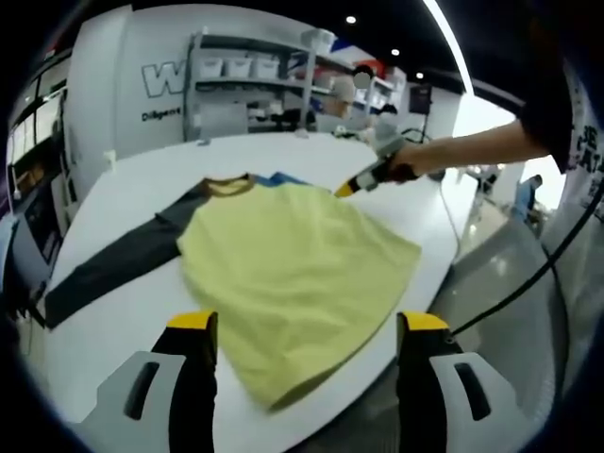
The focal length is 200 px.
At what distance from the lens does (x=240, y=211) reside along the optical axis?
0.363 meters

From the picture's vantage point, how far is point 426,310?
0.232 m

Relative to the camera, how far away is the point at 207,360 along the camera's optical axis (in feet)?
0.227

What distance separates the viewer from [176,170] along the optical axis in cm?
53.1

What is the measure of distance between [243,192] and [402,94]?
5416 mm

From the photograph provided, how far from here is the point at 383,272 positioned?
28.6cm

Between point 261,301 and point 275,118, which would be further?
point 275,118

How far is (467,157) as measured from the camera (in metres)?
0.259

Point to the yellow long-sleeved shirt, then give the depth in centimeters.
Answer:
(297, 274), 26.1 centimeters

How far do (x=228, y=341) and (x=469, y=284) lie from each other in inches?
15.02

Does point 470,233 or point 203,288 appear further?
point 470,233

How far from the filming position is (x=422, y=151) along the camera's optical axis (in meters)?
0.305

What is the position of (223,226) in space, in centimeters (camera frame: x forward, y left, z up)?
(31.8, 14.1, 0.0)

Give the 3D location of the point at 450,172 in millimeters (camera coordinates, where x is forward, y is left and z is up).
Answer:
(1191, -1083, 413)

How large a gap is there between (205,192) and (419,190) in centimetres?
69.2

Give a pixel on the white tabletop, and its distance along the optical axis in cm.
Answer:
(142, 179), 46.0 cm

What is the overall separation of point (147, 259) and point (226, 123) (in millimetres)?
1875

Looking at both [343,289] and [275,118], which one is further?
[275,118]

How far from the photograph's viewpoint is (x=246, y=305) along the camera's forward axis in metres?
0.207
